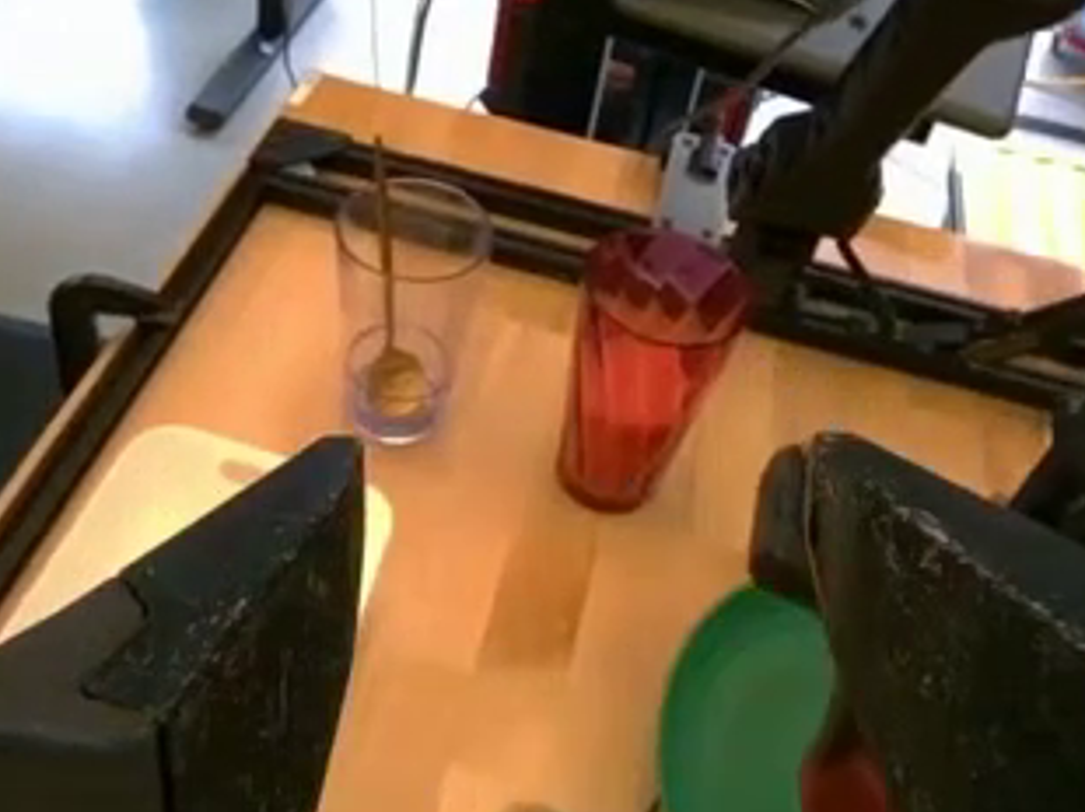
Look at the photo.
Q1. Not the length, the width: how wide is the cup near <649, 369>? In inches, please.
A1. Looks like 2.9 in.

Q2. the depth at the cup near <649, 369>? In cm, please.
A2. Looks like 57.7 cm.

